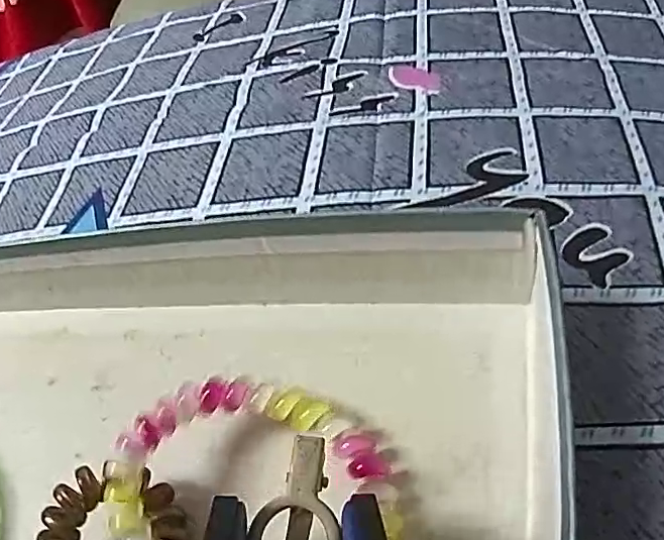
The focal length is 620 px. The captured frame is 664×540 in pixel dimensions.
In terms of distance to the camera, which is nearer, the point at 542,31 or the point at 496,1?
the point at 542,31

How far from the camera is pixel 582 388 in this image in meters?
0.149

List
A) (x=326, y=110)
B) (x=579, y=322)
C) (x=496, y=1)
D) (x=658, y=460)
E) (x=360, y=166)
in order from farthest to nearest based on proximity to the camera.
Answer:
(x=496, y=1) > (x=326, y=110) > (x=360, y=166) > (x=579, y=322) > (x=658, y=460)

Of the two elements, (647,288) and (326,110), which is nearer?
(647,288)

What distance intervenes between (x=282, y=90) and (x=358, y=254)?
0.423 ft

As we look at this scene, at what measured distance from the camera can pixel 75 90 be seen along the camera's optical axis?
12.62 inches

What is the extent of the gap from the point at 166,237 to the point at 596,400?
124 mm

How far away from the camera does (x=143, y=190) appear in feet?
0.794

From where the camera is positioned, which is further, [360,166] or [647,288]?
[360,166]

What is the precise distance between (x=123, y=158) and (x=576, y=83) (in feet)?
0.633

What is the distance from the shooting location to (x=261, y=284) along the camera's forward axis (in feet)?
0.580

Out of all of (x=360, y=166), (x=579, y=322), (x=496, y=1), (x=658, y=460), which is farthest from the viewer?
(x=496, y=1)

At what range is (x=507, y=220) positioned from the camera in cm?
14.6

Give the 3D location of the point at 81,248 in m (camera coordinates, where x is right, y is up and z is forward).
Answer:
(-0.076, 0.008, 0.179)

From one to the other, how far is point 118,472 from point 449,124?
0.166 metres

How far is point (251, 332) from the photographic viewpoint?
17.9 cm

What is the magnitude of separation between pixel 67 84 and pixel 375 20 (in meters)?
0.182

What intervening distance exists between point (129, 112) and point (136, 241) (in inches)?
5.35

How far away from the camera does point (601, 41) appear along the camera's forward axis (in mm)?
248

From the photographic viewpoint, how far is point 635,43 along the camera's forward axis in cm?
24.4

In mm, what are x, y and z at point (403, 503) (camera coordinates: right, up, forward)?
(17, -54, 138)

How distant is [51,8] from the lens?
73.9cm

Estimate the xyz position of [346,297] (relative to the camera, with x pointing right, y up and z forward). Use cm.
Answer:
(0.4, -0.8, 17.3)
